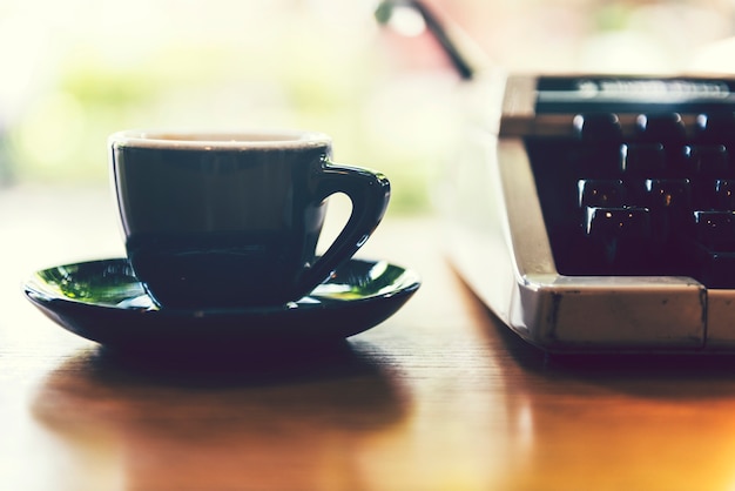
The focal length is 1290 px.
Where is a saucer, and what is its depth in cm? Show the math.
Pixel: (179, 329)
Edge pixels: (34, 304), (418, 287)
Size in pixels = sqrt((418 - 34)**2 + (304 - 287)**2) = 384 px
Physical size ~ 13.5 cm
Depth = focal length * physical size / size in pixels = 1290 * 13.5 / 384 = 45.4 cm
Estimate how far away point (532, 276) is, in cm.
47.2
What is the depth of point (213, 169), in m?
0.466
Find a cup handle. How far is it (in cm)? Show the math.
Pixel: (361, 216)
Edge pixels: (312, 287), (364, 169)
Size in pixels = sqrt((364 - 312)**2 + (287 - 169)**2) = 129 px
Physical size ~ 4.8 cm
Depth = focal length * physical size / size in pixels = 1290 * 4.8 / 129 = 48.0 cm
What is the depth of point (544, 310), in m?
0.458
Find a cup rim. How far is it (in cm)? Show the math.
Pixel: (218, 139)
Edge pixels: (108, 139), (329, 139)
Size in pixels = 329 - 108 = 221 px
Physical size ~ 8.8 cm
Depth = focal length * physical size / size in pixels = 1290 * 8.8 / 221 = 51.4 cm
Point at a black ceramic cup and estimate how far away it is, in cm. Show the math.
Pixel: (236, 213)
Edge pixels: (119, 208), (382, 217)
Size in pixels = sqrt((382 - 119)**2 + (217 - 208)**2) = 263 px
Physical size ~ 9.7 cm
Depth = focal length * physical size / size in pixels = 1290 * 9.7 / 263 = 47.6 cm
